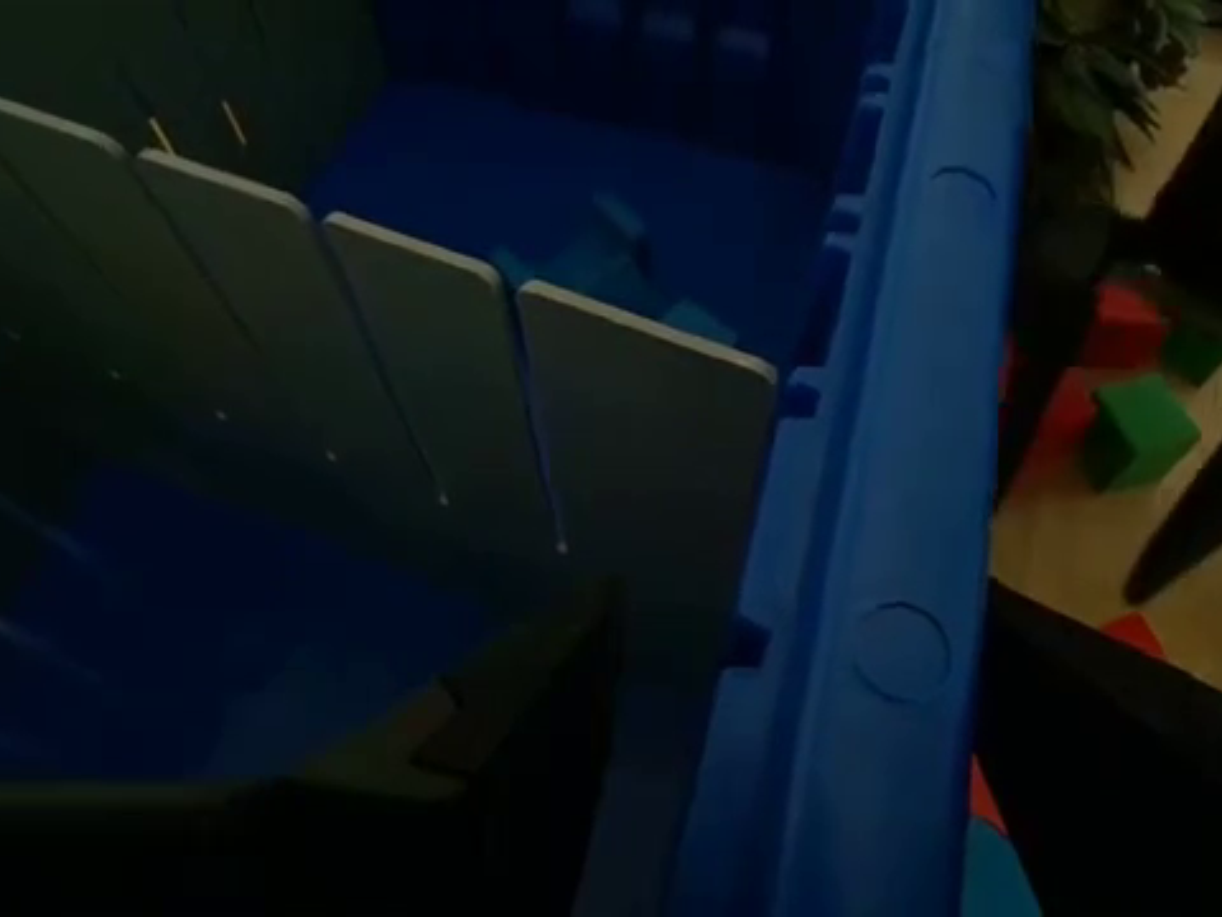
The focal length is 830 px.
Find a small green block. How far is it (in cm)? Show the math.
Position in the image: (1146, 434)
Endpoints: (1123, 383), (1149, 482)
Size in the image = sqrt((1149 - 1123)^2 + (482 - 383)^2) = 102 px
Real size: about 3.8 cm
Distance from the camera = focal length * real size / size in the image = 830 * 3.8 / 102 = 30.9 cm
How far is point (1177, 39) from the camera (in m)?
0.373
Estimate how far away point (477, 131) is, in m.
0.363
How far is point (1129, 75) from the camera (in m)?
0.372
